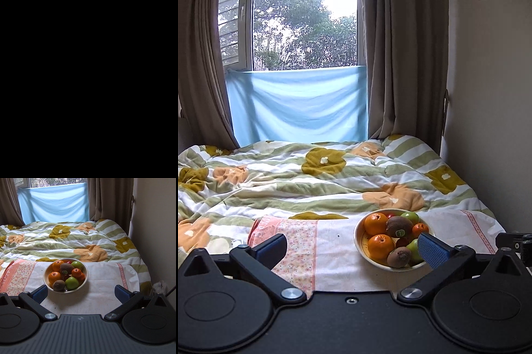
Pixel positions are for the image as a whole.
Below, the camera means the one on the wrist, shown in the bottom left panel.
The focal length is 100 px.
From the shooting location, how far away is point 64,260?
51.5 centimetres

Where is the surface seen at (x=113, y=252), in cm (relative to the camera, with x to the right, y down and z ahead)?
(22.5, -11.6, 88.8)

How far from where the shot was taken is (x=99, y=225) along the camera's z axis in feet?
4.085

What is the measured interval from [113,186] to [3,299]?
4.708 feet

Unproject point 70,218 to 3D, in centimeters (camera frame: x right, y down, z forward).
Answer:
(-26.7, -75.1, 152.9)

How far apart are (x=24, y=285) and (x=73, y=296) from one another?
0.799 feet

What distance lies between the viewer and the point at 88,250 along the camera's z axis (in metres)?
0.916

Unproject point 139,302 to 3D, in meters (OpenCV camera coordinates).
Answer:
(0.043, 0.031, 0.077)

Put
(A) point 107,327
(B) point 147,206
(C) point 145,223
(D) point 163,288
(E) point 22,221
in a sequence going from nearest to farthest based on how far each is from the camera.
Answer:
(A) point 107,327 → (D) point 163,288 → (B) point 147,206 → (C) point 145,223 → (E) point 22,221

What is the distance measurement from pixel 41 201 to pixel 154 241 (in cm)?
165.3

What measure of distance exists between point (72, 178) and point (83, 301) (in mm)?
1598

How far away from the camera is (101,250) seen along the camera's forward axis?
2.894 ft

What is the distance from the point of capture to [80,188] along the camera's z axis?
1.209m

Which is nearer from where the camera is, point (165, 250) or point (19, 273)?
point (19, 273)

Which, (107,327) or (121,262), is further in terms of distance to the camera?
(121,262)

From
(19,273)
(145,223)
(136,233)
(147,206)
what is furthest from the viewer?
(136,233)

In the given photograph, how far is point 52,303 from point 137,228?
1292 millimetres

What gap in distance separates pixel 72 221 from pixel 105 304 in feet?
4.867

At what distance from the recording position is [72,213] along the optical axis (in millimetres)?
1488

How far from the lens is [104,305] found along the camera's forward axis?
380 mm

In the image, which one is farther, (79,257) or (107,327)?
(79,257)

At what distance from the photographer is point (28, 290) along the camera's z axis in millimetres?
408

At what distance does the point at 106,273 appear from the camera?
500 mm
